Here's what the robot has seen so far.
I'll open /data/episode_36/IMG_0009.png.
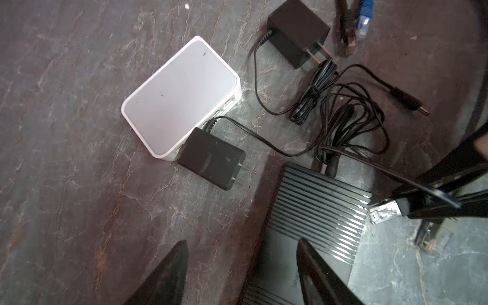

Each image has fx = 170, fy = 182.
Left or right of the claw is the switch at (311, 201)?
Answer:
Right
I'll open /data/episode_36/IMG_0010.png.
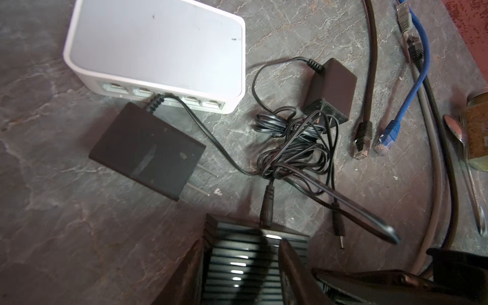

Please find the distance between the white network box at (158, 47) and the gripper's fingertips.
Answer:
125 millimetres
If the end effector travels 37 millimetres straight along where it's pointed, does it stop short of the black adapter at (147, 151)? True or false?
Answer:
False
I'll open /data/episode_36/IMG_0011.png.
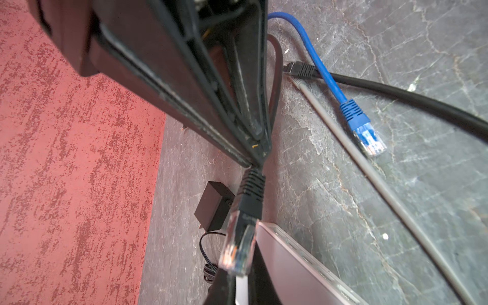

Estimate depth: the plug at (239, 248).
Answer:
82 millimetres
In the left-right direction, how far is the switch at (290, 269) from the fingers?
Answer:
Right by 37 millimetres
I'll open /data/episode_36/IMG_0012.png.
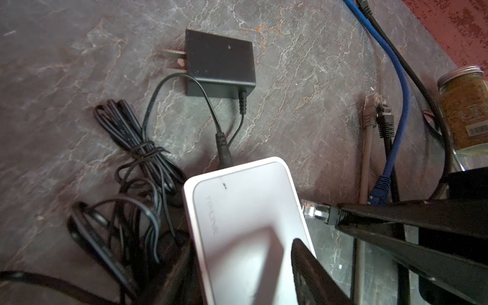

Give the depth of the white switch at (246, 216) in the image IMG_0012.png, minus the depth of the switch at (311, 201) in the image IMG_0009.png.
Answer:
-33 millimetres
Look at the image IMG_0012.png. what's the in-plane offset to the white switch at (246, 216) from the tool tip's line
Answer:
Right by 3 millimetres / up by 12 millimetres
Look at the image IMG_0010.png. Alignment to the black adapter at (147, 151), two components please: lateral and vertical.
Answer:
Left by 50 millimetres / up by 46 millimetres
